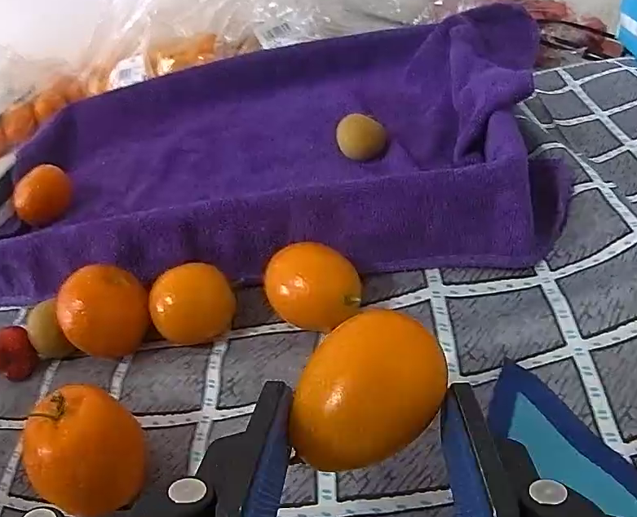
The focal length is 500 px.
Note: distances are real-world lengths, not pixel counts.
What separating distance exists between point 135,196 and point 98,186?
5.0 cm

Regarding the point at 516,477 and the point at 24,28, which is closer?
the point at 516,477

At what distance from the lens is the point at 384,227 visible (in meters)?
0.18

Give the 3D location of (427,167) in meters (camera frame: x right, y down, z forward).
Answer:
(0.052, -0.044, 0.236)

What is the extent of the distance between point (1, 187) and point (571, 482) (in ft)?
1.22

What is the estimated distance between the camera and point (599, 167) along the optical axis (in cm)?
21.7

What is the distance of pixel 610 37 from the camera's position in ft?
1.06

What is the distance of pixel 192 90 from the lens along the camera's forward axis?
36.4cm

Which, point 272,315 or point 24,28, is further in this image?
point 24,28

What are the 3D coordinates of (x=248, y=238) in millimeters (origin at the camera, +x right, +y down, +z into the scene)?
(-28, -8, 196)

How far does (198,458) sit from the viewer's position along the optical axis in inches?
5.84

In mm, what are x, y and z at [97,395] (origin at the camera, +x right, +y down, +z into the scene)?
(-70, 42, 142)

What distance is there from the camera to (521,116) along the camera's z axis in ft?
0.85

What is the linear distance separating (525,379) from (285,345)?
0.09 metres

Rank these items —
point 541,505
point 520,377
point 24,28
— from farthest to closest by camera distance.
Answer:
point 24,28 > point 520,377 > point 541,505

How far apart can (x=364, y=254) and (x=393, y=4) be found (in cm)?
26.3

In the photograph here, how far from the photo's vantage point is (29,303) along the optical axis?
0.770 ft

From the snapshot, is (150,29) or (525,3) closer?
(525,3)

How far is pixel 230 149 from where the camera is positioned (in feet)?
1.00

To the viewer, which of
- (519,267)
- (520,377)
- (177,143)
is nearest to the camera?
(520,377)

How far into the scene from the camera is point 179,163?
0.31m

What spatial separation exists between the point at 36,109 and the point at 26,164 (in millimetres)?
189
